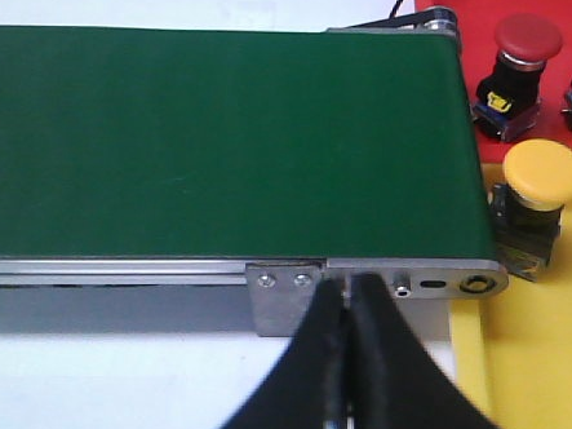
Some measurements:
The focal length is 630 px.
right or left: to end up in the horizontal centre of the frame, which way does the yellow button at pixel (541, 168) move?
Answer:
left
Up or down in the image: which way must the red button at pixel (527, 38) move to reach the yellow button at pixel (541, 168)?
Answer:
down
In terms of width, is the red button at pixel (527, 38) larger than 0.07 m?
Answer:
no
